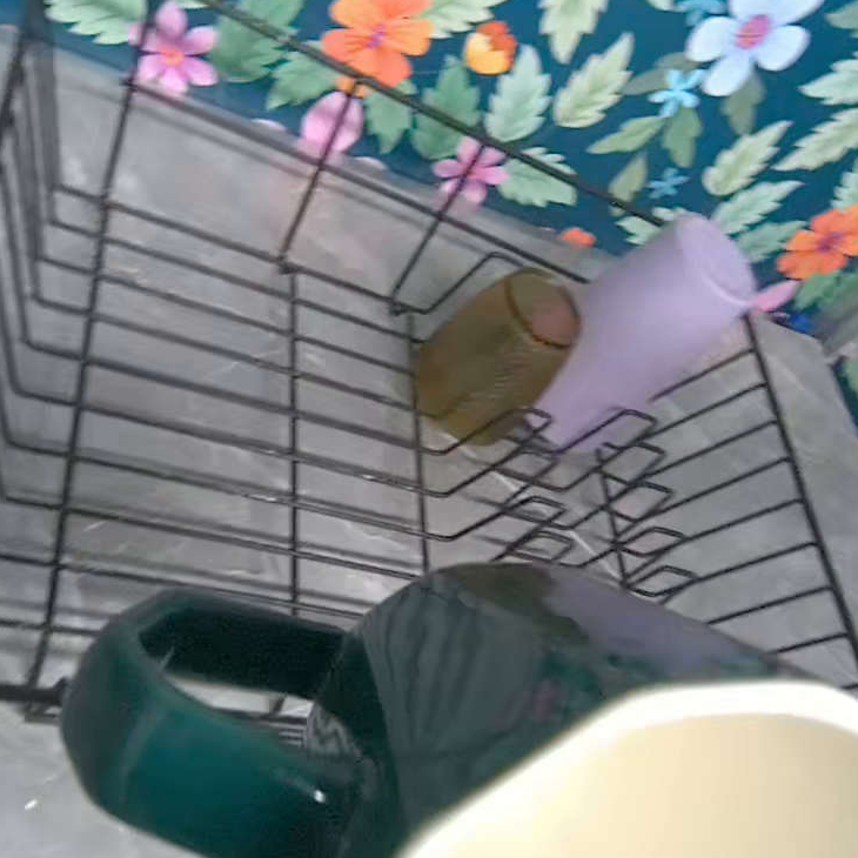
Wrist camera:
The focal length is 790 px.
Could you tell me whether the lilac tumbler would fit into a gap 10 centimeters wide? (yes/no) Yes
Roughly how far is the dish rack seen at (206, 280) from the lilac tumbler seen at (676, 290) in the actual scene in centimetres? I get 26.3 centimeters.
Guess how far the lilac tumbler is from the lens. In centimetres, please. The lilac tumbler sits about 42.1 centimeters away.
